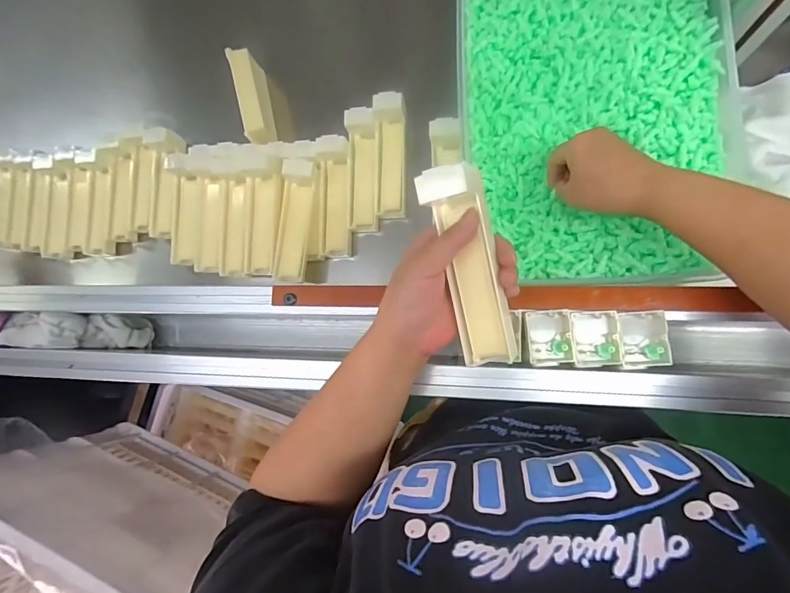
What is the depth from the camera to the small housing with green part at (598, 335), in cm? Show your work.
Edge pixels: (595, 311), (595, 367)
Real span across the line of sight ≈ 4.7 cm
Apparent span = 367 - 311 = 56 px
Focal length ≈ 430 px
Depth = focal length * real span / apparent span = 430 * 4.7 / 56 = 36.1 cm
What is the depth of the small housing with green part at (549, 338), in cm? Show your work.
Edge pixels: (549, 310), (549, 366)
Real span across the line of sight ≈ 4.8 cm
Apparent span = 366 - 310 = 56 px
Depth = focal length * real span / apparent span = 430 * 4.8 / 56 = 36.9 cm
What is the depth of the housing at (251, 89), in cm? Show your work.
Edge pixels: (241, 48), (264, 143)
Real span across the line of sight ≈ 12.6 cm
Apparent span = sqrt((264 - 241)^2 + (143 - 48)^2) = 98 px
Depth = focal length * real span / apparent span = 430 * 12.6 / 98 = 55.3 cm
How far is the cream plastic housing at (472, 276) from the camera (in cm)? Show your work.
Edge pixels: (444, 165), (489, 362)
Real span across the line of sight ≈ 14.6 cm
Apparent span = sqrt((489 - 444)^2 + (362 - 165)^2) = 202 px
Depth = focal length * real span / apparent span = 430 * 14.6 / 202 = 31.1 cm
